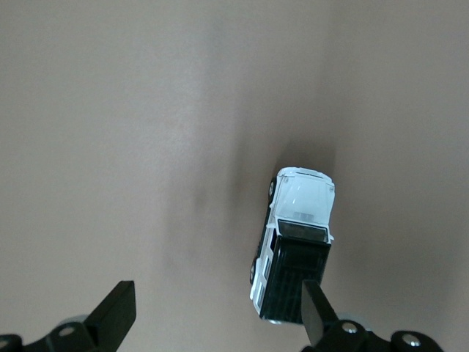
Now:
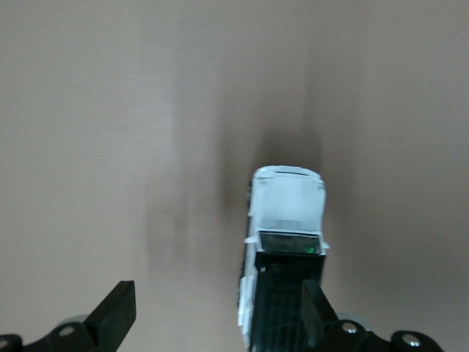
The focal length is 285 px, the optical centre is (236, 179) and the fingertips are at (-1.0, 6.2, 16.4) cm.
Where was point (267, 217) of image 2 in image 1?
[285, 209]
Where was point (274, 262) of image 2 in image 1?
[288, 245]
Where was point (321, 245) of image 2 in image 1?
[328, 236]
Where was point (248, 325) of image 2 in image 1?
[260, 297]
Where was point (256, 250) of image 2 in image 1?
[273, 234]
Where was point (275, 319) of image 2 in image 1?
[284, 292]
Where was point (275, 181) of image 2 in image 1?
[295, 180]
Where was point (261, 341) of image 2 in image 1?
[271, 308]
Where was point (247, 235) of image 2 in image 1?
[266, 222]
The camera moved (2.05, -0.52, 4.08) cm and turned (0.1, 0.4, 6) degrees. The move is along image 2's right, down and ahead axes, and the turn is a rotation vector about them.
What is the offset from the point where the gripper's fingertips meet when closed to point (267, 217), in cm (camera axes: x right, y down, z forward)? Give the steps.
In image 1: (285, 209)
Lens distortion: small
Corrected for the turn = (285, 209) rotated by (-0.1, -0.4, -6) degrees = (286, 204)
Shift in x = 286 - 267 = 19 px
Pixels from centre = 286 - 236 = 50 px
Depth = (focal length × move right - pixels from centre × move ahead) / shift = (285 × 2.05 - 50 × 4.08) / 19 = (584.25 - 204) / 19 = 380.25 / 19 = 20.0 cm
Right of the camera = (x - centre x) × depth / focal length = (267 - 236) × 20.0 / 285 = 2.2 cm
Down from the camera = (y - centre y) × depth / focal length = (217 - 179) × 20.0 / 285 = 2.7 cm
Offset = (right, down, depth) - fingertips = (2.2, 2.7, 20.0) - (-1.0, 6.2, 16.4) = (3.2, -3.5, 3.6) cm
Between the fingers? no
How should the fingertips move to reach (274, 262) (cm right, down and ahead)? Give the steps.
In image 1: (288, 245)
Lens distortion: small
Corrected for the turn = (288, 245) rotated by (-0.1, -0.4, -6) degrees = (293, 240)
Shift in y = 240 - 262 = -22 px
Pixels from centre = 240 - 179 = 61 px
Depth = (focal length × move down - pixels from centre × move ahead) / shift = (285 × (-0.52) - 61 × 4.08) / (-22) = (-148.2 - 248.88) / (-22) = -397.08 / (-22) = 18.0 cm
Right of the camera = (x - centre x) × depth / focal length = (274 - 236) × 18.0 / 285 = 2.4 cm
Down from the camera = (y - centre y) × depth / focal length = (262 - 179) × 18.0 / 285 = 5.2 cm
Offset = (right, down, depth) - fingertips = (2.4, 5.2, 18.0) - (-1.0, 6.2, 16.4) = (3.4, -1.0, 1.6) cm
Between the fingers? no
